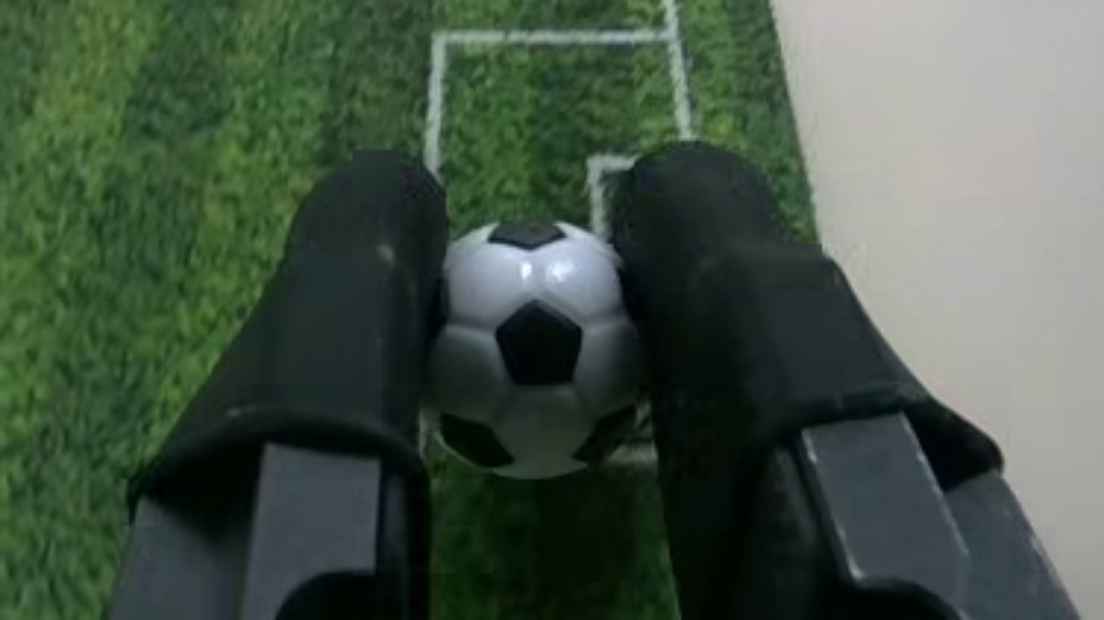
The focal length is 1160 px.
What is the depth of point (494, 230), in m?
0.096
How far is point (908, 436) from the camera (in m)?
0.063
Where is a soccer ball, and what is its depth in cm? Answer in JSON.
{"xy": [535, 368], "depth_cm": 8.9}
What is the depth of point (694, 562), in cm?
7.3
